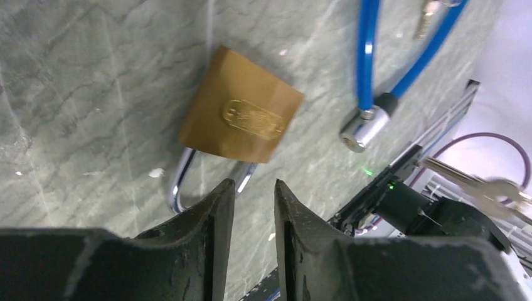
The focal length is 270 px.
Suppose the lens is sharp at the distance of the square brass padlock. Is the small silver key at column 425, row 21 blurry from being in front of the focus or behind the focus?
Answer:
behind the focus
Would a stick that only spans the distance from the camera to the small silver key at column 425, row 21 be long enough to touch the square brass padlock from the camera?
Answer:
yes
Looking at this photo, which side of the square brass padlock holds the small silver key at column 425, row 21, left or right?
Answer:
right
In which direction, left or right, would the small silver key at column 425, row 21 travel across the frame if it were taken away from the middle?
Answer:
right
